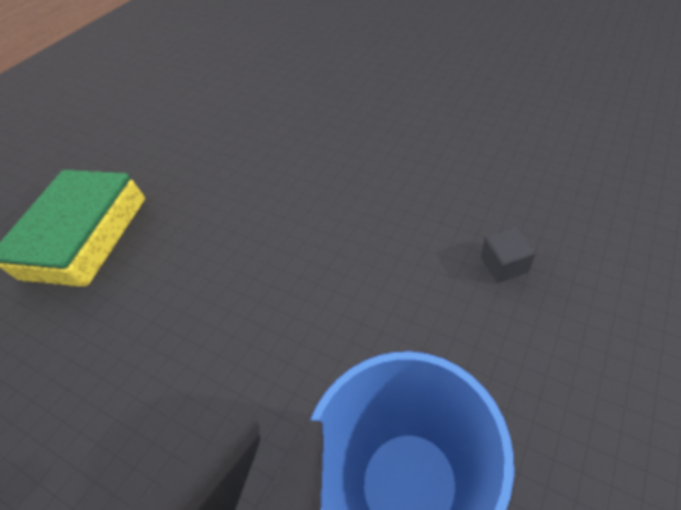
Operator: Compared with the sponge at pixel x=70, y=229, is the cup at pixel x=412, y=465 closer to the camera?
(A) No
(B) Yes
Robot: (B) Yes
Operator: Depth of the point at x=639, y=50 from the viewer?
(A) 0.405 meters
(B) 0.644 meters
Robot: (A) 0.405 meters
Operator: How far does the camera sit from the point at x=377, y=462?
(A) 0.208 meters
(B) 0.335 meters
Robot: (A) 0.208 meters
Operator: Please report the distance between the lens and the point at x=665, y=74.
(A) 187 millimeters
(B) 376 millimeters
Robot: (B) 376 millimeters
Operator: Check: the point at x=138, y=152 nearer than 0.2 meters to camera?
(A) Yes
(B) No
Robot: (B) No
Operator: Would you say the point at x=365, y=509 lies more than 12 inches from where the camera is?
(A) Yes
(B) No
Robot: (B) No
